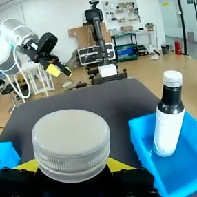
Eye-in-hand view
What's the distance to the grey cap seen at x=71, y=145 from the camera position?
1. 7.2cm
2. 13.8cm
1. 7.2cm
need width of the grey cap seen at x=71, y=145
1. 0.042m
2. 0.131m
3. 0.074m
1. 0.042m
